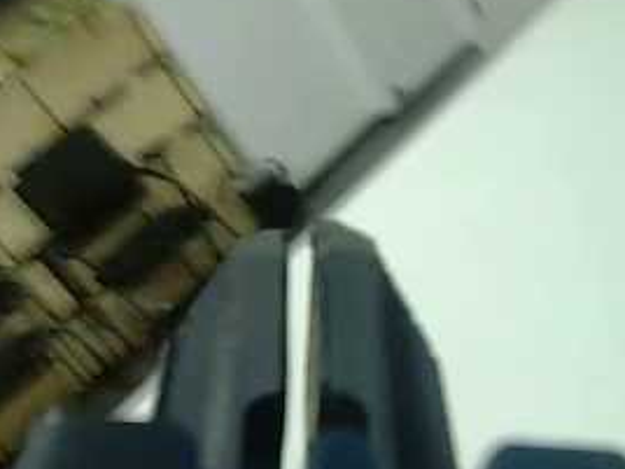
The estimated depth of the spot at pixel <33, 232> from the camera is 2.73 m.
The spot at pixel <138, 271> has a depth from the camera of 2.41 m.
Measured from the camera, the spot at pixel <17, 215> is 2.70 m away.
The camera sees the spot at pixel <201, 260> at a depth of 2.70 m.
